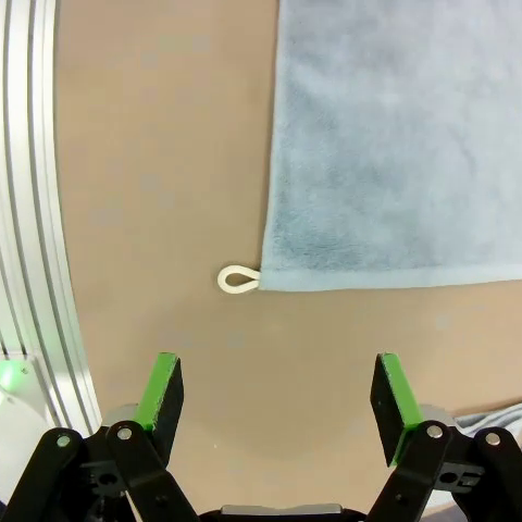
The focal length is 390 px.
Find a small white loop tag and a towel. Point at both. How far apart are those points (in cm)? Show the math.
Small white loop tag: pixel (234, 269), depth ~ 29.1 cm
Towel: pixel (427, 114), depth ~ 27.5 cm
Difference across the image ~ 19.3 cm
Depth difference = 29.1 - 27.5 = 1.6 cm
Distance = sqrt(difference across the image**2 + depth difference**2) = sqrt(19.3**2 + 1.6**2) = 19.4 cm
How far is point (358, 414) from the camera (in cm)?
37.8
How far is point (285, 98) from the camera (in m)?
0.254
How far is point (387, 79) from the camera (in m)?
0.260
